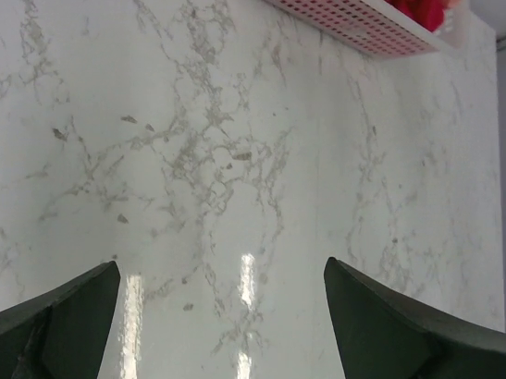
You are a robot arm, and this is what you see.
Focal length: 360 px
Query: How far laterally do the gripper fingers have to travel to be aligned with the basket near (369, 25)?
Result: Right: 17.6 cm.
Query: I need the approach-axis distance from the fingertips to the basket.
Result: 37.0 cm.
